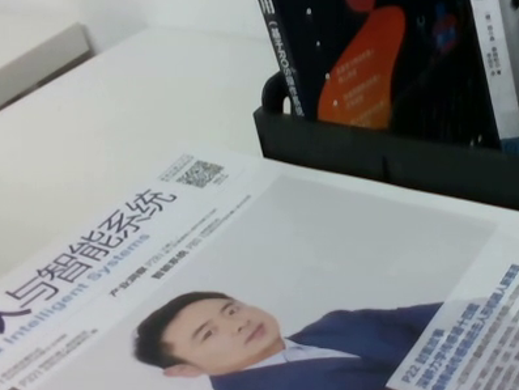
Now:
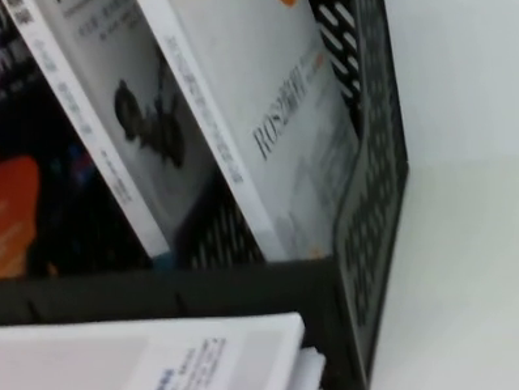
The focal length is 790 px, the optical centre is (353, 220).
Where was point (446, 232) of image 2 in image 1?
out of view
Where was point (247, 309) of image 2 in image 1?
out of view
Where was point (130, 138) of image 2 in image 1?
[515, 4]
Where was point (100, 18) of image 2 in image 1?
out of view
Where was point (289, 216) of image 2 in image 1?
out of view
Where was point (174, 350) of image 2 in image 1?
out of view
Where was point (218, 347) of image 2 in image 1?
out of view
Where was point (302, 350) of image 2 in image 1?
out of view
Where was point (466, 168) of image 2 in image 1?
out of view
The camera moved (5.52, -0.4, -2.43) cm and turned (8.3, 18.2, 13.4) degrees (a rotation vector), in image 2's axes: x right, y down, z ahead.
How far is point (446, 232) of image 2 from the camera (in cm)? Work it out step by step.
Match in image 1: out of view, so can't triangulate
Depth ≈ 53.0 cm
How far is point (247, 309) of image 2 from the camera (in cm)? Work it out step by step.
Match in image 1: out of view, so can't triangulate
Depth ≈ 38.6 cm
